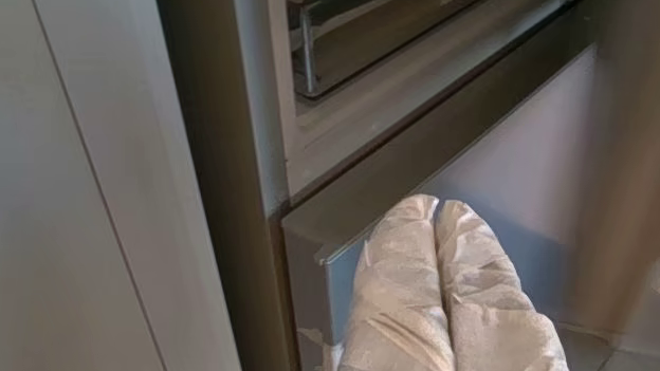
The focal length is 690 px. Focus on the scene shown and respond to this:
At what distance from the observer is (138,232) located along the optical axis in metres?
0.444

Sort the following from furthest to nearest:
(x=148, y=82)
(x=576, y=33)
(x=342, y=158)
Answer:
(x=576, y=33), (x=342, y=158), (x=148, y=82)

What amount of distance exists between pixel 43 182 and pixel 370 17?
0.302m

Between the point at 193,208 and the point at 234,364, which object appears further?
the point at 234,364

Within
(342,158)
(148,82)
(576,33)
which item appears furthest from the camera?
(576,33)

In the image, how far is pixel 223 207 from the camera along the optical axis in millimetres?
524

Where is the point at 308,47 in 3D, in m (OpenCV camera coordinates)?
(-0.015, -0.101, 0.522)

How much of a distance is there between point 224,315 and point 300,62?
0.209 m

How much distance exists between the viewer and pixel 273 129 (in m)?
0.478

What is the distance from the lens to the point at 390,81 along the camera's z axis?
582 millimetres

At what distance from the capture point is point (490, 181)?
649 mm

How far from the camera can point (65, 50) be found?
0.357 meters

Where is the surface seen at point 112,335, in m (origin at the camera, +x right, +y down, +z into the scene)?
(-0.147, 0.102, 0.466)

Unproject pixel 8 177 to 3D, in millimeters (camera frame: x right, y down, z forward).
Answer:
(-164, -4, 364)

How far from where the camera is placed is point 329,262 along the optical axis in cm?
48.3

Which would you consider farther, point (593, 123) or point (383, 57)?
point (593, 123)

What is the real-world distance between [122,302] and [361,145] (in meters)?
0.222

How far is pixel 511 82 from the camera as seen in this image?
25.83 inches

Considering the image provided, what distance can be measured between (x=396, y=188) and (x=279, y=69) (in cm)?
13.6

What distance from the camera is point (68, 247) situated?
408 mm

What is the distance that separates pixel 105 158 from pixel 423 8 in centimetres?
33.1

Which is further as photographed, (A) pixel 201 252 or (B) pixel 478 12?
(B) pixel 478 12

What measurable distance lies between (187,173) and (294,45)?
125 mm
